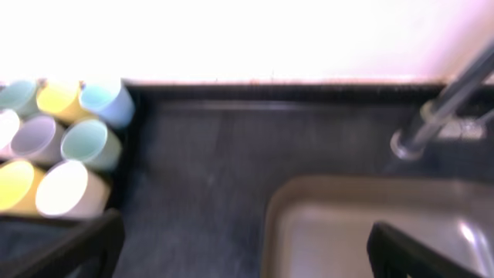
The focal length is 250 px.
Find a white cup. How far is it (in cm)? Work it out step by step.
Pixel: (72, 193)
Opposite edges: (72, 161), (72, 218)
Span in pixels = 218 - 161 = 57 px
Physical span: about 8.3 cm
Distance = focal length * physical span / span in pixels = 250 * 8.3 / 57 = 36.4 cm
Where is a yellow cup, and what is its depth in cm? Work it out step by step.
Pixel: (21, 177)
Opposite edges: (22, 160), (22, 214)
Span in pixels = 214 - 160 = 54 px
Physical span: about 8.2 cm
Distance = focal length * physical span / span in pixels = 250 * 8.2 / 54 = 38.0 cm
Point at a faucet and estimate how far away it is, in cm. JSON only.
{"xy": [411, 138], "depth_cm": 36.5}
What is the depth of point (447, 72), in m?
0.40
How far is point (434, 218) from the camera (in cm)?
35.8
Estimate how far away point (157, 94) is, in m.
0.49
